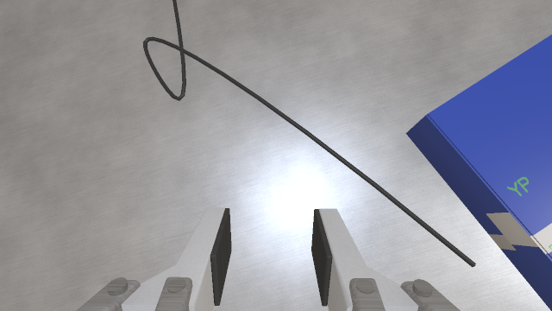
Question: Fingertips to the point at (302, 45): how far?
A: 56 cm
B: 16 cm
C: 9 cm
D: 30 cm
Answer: B

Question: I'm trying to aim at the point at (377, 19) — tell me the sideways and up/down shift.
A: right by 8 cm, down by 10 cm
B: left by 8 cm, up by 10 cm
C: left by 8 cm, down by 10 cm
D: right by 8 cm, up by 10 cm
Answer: D

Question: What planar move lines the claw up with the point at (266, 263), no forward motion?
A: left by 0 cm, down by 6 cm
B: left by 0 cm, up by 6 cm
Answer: A

